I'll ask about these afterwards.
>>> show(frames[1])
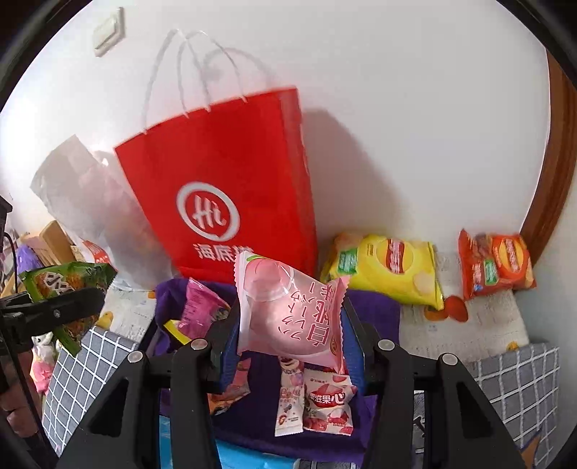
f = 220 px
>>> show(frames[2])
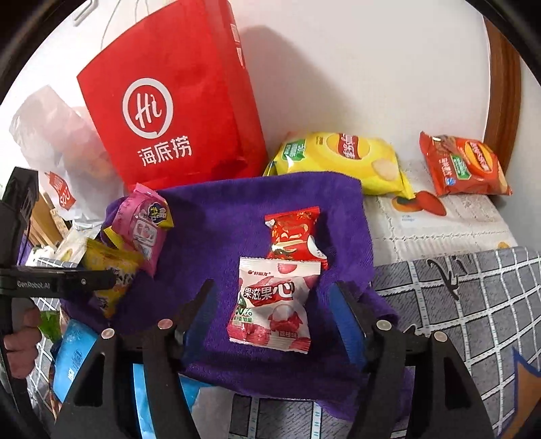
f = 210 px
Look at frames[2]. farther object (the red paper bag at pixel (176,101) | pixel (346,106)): Pixel (346,106).
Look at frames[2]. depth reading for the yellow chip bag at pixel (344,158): 23.7 centimeters.
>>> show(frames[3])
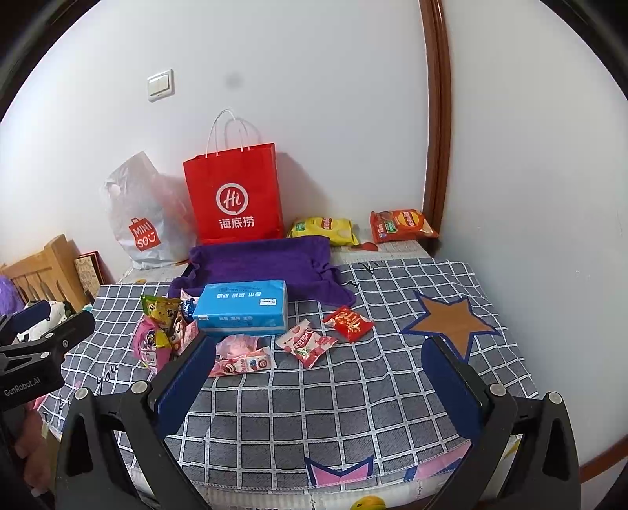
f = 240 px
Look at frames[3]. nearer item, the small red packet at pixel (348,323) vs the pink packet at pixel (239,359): The pink packet.
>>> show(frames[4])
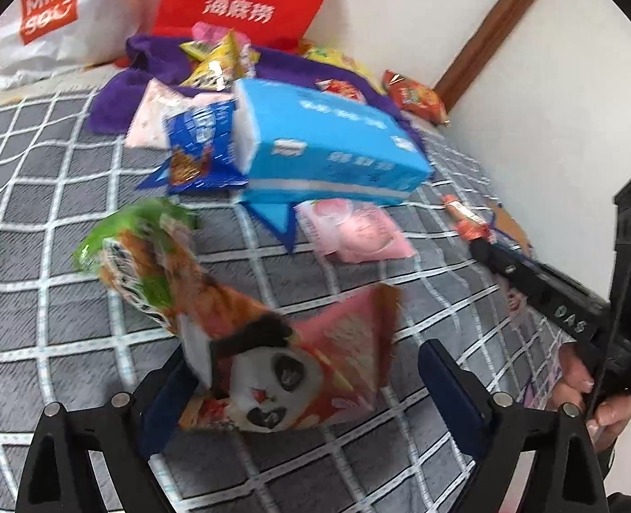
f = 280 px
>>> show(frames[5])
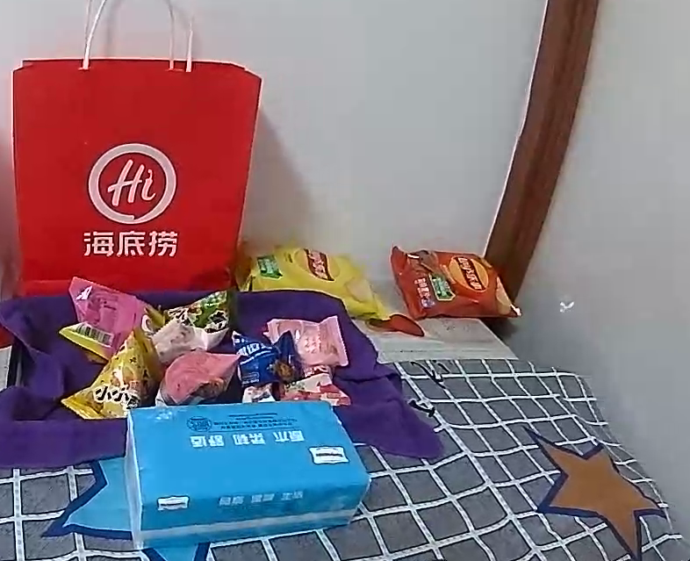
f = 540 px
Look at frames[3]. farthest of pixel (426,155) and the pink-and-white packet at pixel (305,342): Pixel (426,155).
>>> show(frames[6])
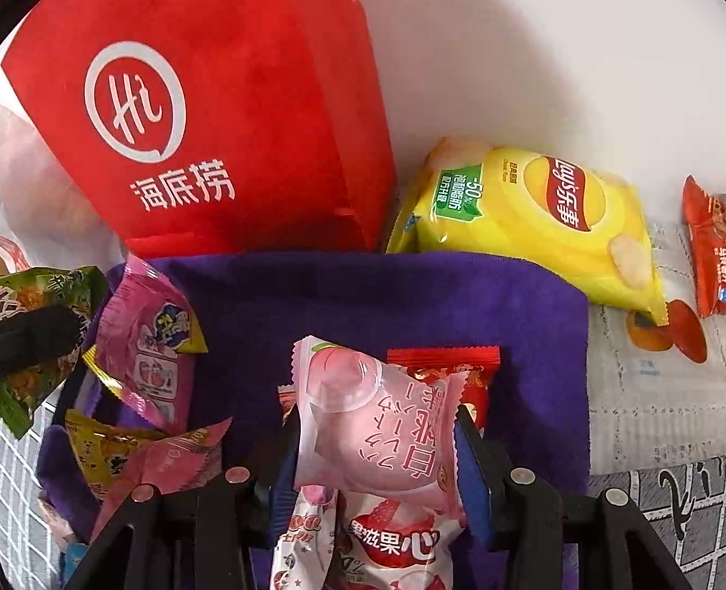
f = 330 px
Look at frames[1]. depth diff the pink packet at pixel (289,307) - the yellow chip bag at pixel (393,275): -19.2 centimeters.
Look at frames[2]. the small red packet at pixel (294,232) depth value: 17.4 centimeters.
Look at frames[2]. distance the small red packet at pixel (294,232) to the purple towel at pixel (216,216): 11.2 centimeters.
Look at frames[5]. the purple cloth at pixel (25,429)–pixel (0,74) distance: 39.1 centimeters.
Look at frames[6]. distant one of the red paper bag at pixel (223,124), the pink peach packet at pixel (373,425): The red paper bag.
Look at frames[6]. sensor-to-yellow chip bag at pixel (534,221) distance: 17.0 centimeters.
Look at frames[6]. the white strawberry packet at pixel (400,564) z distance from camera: 9.5 centimeters.
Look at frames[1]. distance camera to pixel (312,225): 33.1 centimeters.
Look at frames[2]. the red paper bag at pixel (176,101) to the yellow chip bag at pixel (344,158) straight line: 21.0 centimeters.
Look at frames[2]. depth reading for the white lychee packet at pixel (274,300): 13.5 centimeters.
